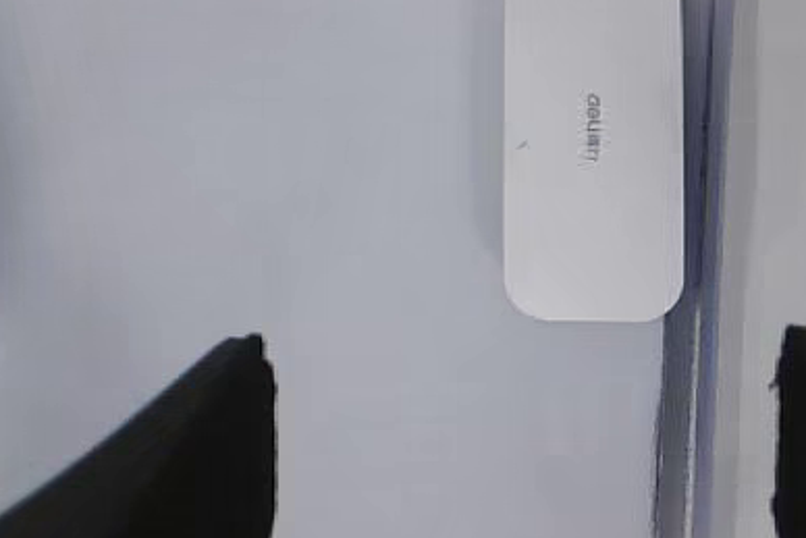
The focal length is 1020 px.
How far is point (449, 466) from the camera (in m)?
0.37
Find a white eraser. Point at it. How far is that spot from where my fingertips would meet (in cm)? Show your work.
Where the fingertips would meet: pixel (522, 397), depth ≈ 12.1 cm
White eraser: pixel (595, 67), depth ≈ 34.7 cm
Forward = object depth - fingertip depth = 34.7 - 12.1 = 22.6 cm
Right of the fingertips ≈ 2.2 cm
Down from the fingertips ≈ -6.5 cm
Straight-line distance = sqrt(forward^2 + right^2 + down^2) = sqrt(22.6^2 + 2.2^2 + (-6.5)^2) = 23.6 cm
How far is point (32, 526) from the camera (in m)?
0.08
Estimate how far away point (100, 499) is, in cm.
8.3
